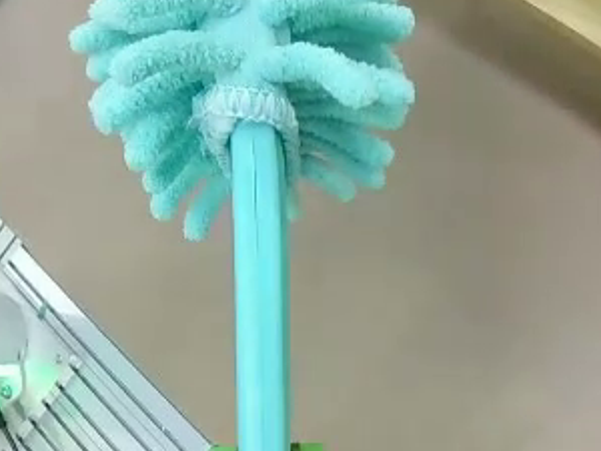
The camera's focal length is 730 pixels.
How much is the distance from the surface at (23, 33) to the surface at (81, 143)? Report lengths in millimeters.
I'd say 184 mm.
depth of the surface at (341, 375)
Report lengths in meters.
The surface at (341, 375) sits about 0.586 m away.
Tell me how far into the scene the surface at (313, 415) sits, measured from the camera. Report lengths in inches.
The depth is 23.0 in.
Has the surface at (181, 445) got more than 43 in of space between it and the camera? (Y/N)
N
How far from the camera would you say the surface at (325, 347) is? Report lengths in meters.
Estimated at 0.596 m.
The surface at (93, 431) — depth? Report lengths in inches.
Around 31.1 in.
